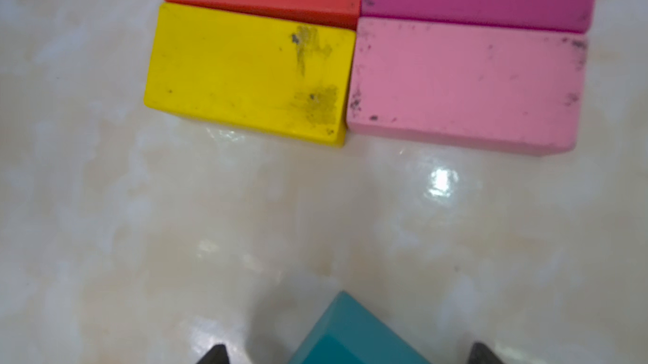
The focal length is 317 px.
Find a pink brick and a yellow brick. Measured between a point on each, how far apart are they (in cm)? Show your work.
Pink brick: at (464, 88), depth ≈ 8.5 cm
Yellow brick: at (249, 71), depth ≈ 9.2 cm
Gap across the image ≈ 6.0 cm
Depth gap = 9.2 − 8.5 = 0.7 cm
Straight-line distance = √(gap across the image² + depth gap²) = √(6.0² + 0.7²) = 6.0 cm
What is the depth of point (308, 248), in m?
0.104
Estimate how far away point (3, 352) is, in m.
0.116
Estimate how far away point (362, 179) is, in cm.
10.3
